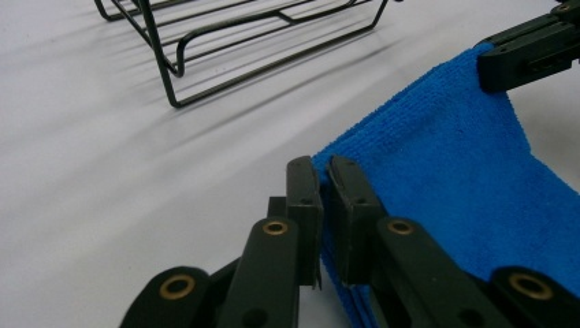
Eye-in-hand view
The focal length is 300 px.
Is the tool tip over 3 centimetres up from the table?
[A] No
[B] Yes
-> B
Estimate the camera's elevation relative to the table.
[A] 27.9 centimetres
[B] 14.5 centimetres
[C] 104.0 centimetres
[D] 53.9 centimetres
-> B
